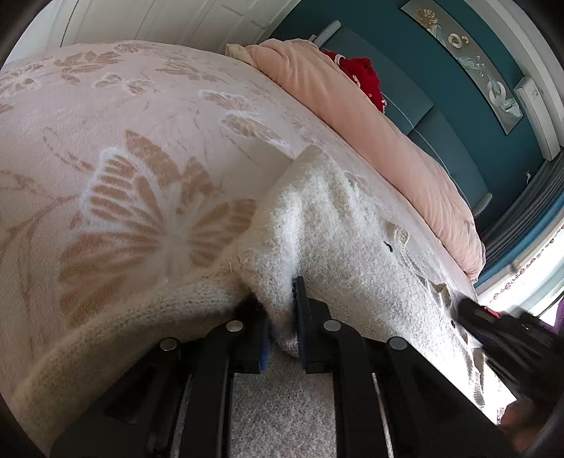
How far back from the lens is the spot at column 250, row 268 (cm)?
Its depth is about 9.3 cm.
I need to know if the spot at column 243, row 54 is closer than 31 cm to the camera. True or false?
false
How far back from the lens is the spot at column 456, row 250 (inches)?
Close to 34.7 in.
